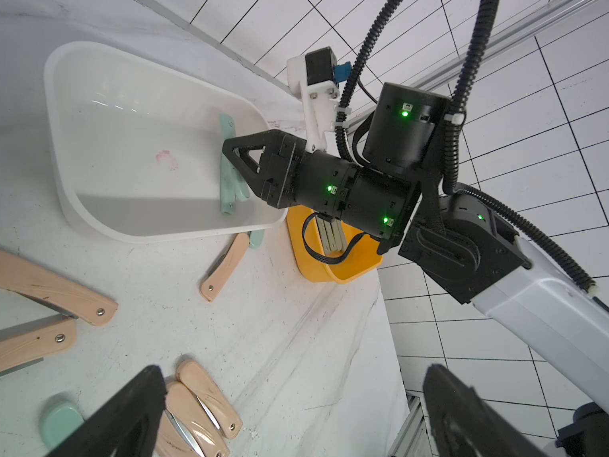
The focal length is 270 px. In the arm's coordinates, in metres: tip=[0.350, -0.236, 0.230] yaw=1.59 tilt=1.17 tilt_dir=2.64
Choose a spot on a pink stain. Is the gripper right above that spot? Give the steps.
Pink stain: pixel (164, 157)
Where the gripper would land: (90, 370)
Offset right in the picture ≈ 0.015 m
Offset up in the picture ≈ 0.204 m
Picture right, in the arm's axes = (cos(yaw), sin(yaw)) = (cos(1.59), sin(1.59)) = (-0.019, 1.000)
Picture up, in the arm's axes = (-sin(yaw), cos(yaw)) = (-1.000, -0.019)
Move = offset right · picture right + offset up · picture up = 0.015 · (-0.019, 1.000) + 0.204 · (-1.000, -0.019) = (-0.204, 0.011) m
New position = tip + move = (0.350, -0.236) + (-0.204, 0.011) = (0.146, -0.225) m
Length of the move = √((-0.204)² + 0.011²) = 0.204 m
Lined up (within 0.02 m)? 0.204 ≥ 0.02, so no
